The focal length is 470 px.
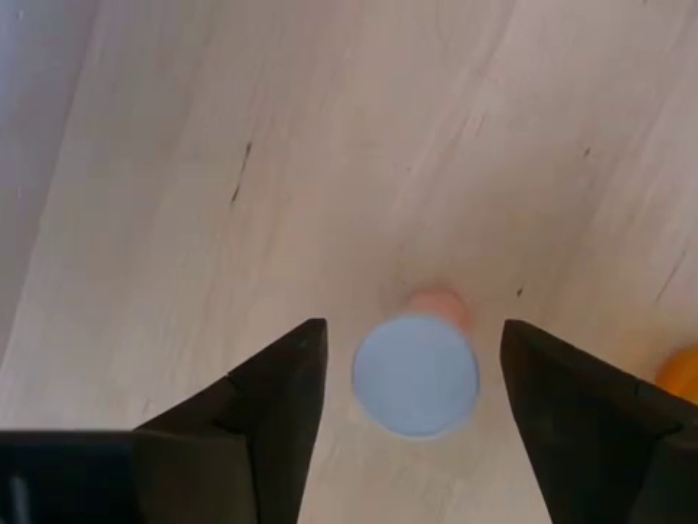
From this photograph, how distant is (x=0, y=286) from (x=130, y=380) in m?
0.068

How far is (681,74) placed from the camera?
0.447 ft

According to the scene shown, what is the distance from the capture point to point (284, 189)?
0.166m

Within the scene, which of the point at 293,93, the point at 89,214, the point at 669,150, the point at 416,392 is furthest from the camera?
the point at 89,214

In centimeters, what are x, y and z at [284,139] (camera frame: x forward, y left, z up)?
(16.5, 2.2, 4.3)

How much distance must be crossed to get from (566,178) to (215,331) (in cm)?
13.2

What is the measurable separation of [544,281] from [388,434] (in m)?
0.074

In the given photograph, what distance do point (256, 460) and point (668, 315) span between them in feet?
0.439

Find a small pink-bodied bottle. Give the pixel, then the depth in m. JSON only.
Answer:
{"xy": [416, 373], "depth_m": 0.098}

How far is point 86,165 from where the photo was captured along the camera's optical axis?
0.183 meters

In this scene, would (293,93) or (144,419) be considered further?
(144,419)

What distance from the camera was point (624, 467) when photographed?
6.1 centimetres

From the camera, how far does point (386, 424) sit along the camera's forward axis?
0.099 metres

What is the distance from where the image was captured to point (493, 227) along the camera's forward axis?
0.151 metres

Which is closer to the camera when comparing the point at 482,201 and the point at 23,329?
the point at 482,201

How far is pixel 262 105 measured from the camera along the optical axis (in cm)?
16.6

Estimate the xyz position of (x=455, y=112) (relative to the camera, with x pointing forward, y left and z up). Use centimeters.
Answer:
(15.2, -3.5, 4.8)

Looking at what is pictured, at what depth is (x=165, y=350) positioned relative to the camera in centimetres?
18.1
